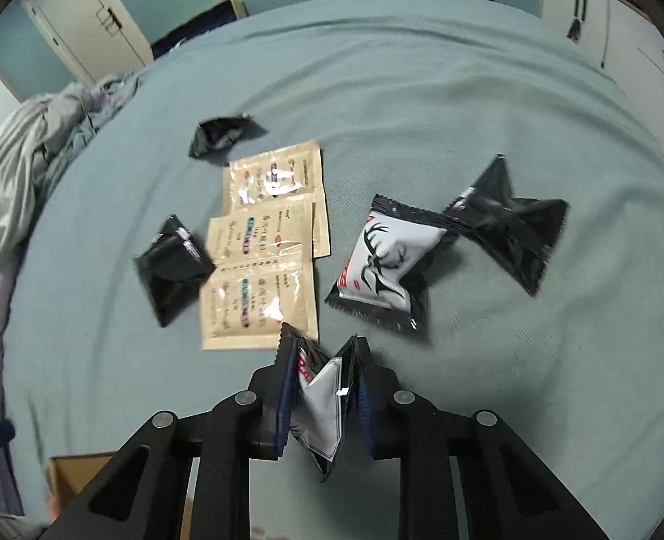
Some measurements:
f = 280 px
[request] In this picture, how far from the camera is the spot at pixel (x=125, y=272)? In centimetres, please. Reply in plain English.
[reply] The spot at pixel (x=125, y=272) lies at roughly 17.8 centimetres from the camera.
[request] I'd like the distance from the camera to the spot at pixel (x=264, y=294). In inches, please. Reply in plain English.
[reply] Along the camera's viewing axis, the spot at pixel (x=264, y=294) is 5.6 inches out.
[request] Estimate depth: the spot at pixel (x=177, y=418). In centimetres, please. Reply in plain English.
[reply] The distance from the camera to the spot at pixel (x=177, y=418) is 6.3 centimetres.
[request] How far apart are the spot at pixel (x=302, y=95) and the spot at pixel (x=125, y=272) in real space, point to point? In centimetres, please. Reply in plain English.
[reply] Straight-line distance, the spot at pixel (x=302, y=95) to the spot at pixel (x=125, y=272): 21.5 centimetres.
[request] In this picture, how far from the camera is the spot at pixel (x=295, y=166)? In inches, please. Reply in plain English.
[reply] In camera coordinates, the spot at pixel (x=295, y=166) has a depth of 6.8 inches.
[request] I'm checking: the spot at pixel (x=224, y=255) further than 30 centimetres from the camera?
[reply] nope
